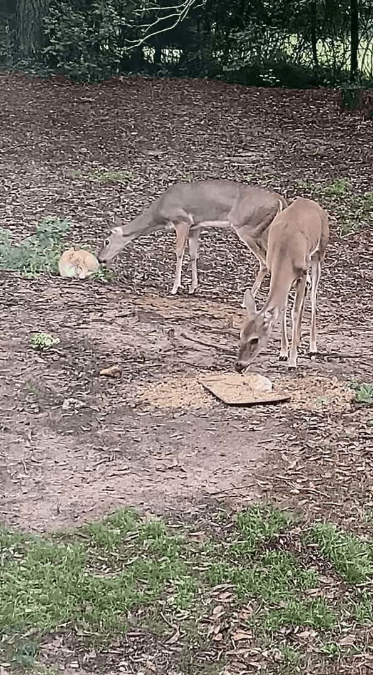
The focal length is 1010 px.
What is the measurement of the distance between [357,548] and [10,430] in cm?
219

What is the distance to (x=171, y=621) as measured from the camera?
161 inches

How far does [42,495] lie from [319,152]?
1005cm

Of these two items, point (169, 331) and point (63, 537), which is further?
point (169, 331)

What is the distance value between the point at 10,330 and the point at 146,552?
10.5 feet

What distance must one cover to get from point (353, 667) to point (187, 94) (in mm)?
14149

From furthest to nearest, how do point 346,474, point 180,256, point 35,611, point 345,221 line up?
point 345,221 → point 180,256 → point 346,474 → point 35,611

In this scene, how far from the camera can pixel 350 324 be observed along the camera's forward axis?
816 centimetres

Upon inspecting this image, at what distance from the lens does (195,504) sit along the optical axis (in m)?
5.03

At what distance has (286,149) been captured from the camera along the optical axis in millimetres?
14297

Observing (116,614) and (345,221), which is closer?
(116,614)

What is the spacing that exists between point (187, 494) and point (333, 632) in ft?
4.17

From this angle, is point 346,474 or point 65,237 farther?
point 65,237

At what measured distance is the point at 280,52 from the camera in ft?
58.9

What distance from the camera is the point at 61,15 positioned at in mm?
16828

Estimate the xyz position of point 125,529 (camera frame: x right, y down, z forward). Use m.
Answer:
(-0.28, 0.89, 4.73)

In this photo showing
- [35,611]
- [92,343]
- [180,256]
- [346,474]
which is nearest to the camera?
[35,611]

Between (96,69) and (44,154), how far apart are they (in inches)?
165

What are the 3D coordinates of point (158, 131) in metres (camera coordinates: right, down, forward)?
(-0.41, -3.04, 14.96)

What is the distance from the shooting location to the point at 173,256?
9938 millimetres

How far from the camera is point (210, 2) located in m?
17.9

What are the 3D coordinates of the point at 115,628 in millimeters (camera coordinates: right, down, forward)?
(-284, 1157, 4031)

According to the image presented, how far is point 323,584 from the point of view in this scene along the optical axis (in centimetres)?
438
